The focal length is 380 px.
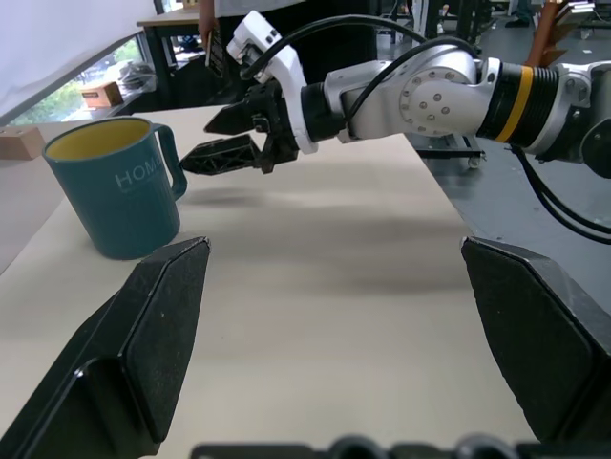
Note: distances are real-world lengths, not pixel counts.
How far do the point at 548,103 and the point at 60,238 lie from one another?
17.04 inches

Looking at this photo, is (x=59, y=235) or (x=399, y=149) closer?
(x=59, y=235)

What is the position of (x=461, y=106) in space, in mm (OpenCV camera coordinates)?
(117, -93, 280)

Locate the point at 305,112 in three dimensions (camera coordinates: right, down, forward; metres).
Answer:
(0.000, -0.099, 0.313)

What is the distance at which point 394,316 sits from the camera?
255 mm

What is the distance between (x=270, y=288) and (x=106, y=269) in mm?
148

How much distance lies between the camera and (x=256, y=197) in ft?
1.264

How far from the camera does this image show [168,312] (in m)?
0.074

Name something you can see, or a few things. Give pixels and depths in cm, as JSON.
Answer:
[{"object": "mug", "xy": [119, 186], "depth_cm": 28.3}]

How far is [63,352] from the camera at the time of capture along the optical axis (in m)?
0.060

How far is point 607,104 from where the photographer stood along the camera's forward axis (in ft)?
0.816

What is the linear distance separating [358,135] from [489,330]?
0.259 meters

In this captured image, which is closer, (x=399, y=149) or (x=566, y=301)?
(x=566, y=301)

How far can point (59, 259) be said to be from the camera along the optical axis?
333mm

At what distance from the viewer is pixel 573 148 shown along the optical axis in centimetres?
27.7

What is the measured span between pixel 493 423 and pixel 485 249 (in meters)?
0.149

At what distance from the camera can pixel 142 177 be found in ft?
0.948

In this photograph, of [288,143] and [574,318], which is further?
[288,143]
